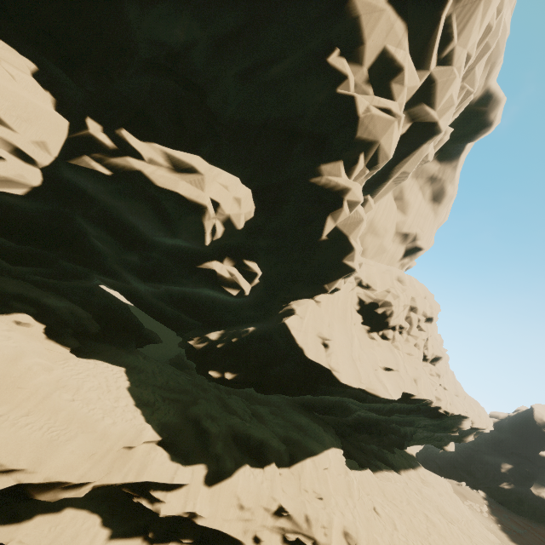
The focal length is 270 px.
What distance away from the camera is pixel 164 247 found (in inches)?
546

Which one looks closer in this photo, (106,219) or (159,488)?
(159,488)

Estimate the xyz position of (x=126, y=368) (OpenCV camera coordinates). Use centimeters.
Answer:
(-813, 533, 1516)

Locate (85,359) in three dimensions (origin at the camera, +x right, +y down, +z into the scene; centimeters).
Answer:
(-954, 445, 1391)

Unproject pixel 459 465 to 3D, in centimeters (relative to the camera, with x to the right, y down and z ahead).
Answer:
(3805, 3926, 5547)

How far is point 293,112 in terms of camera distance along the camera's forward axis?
43.8ft

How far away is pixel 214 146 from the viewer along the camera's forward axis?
1340 centimetres

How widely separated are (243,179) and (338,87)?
239 inches

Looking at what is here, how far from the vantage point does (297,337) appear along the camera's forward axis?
1317 centimetres

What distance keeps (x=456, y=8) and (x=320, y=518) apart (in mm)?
24313

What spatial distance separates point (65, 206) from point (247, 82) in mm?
10037

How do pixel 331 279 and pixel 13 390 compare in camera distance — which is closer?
pixel 13 390

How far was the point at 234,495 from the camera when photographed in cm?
1105

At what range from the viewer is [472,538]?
67.6ft

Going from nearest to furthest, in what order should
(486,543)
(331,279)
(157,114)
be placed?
1. (157,114)
2. (331,279)
3. (486,543)

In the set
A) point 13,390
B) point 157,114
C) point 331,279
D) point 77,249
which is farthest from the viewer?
point 331,279

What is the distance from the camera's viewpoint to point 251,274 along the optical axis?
1458 centimetres

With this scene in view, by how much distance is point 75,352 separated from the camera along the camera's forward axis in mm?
14297

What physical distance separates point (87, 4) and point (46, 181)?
8.35 m

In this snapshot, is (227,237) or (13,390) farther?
(227,237)

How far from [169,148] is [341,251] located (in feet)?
33.5

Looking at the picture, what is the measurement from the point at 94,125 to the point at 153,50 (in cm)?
541

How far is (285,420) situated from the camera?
1795 centimetres
